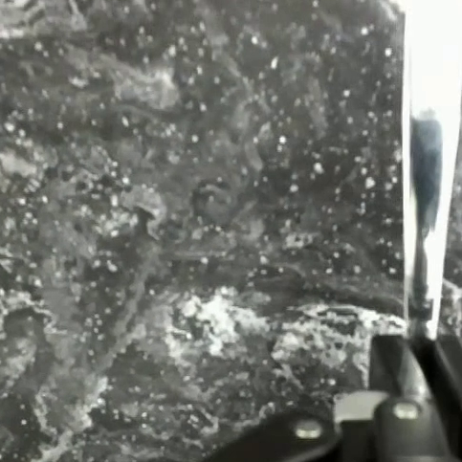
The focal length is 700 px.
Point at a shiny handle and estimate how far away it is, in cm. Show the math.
Location: (436, 10)
Edge pixels: (402, 151), (455, 155)
Size in the image = √((455 - 402)² + (155 - 151)²) = 53 px
Actual size ≈ 1.1 cm
Depth = focal length · actual size / size in the image = 700 · 1.1 / 53 = 14.5 cm
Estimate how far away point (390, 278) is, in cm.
20.5
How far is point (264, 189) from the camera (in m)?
0.202
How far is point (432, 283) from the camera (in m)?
0.161
